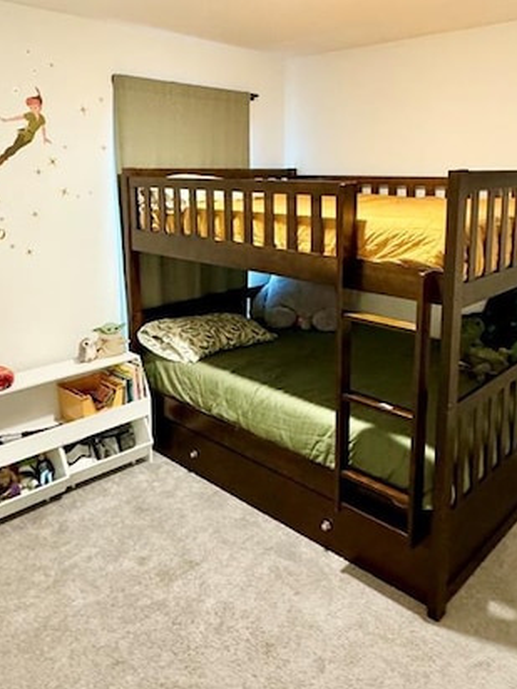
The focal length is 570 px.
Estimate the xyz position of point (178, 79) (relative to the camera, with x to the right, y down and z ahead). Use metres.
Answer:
(-0.48, -1.61, 3.22)

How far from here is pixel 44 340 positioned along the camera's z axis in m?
3.09

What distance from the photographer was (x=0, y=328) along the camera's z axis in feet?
9.56

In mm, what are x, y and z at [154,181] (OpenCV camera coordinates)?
(-543, -880, 2914)

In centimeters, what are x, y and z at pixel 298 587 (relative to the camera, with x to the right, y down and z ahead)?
(16, 90, 234)

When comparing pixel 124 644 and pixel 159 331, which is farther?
pixel 159 331

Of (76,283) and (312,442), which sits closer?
(312,442)

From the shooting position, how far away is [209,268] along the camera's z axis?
3.57 meters

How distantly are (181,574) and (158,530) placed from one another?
308mm

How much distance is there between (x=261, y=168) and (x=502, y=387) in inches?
90.5

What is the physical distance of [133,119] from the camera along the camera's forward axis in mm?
3044

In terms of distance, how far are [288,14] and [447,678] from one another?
2.82 metres

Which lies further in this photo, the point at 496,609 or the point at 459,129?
the point at 459,129

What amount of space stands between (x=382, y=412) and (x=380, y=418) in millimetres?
117

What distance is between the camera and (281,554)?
8.28ft

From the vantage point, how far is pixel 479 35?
9.31 ft

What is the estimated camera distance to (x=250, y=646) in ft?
6.84

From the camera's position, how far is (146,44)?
302cm

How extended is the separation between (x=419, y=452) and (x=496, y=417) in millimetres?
530

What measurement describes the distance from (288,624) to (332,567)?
1.15ft

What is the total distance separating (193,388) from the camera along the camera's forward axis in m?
2.96
